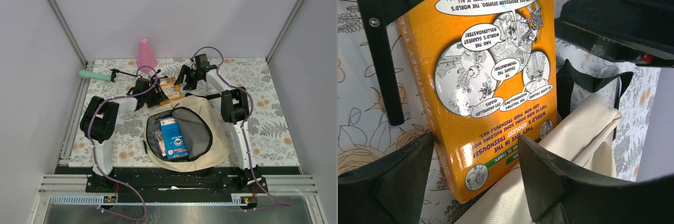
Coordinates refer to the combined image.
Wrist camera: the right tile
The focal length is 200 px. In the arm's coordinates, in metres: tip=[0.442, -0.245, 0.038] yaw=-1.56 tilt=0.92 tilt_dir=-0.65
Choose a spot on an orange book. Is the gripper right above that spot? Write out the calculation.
Orange book: pixel (484, 93)
Spot straight below the gripper: (473, 139)
Offset right in the picture ~ 0.009 m
Offset up in the picture ~ 0.034 m
Picture right, in the arm's axes = (cos(yaw), sin(yaw)) = (cos(-1.56), sin(-1.56)) = (0.011, -1.000)
Picture up, in the arm's axes = (-sin(yaw), cos(yaw)) = (1.000, 0.011)
Move = offset right * picture right + offset up * picture up = 0.009 * (0.011, -1.000) + 0.034 * (1.000, 0.011) = (0.034, -0.009) m
Goal = tip + move = (0.442, -0.245) + (0.034, -0.009) = (0.476, -0.254) m
Distance to move = sqrt(0.034**2 + (-0.009)**2) = 0.035 m
Lined up (within 0.02 m)? 0.035 >= 0.02, so no
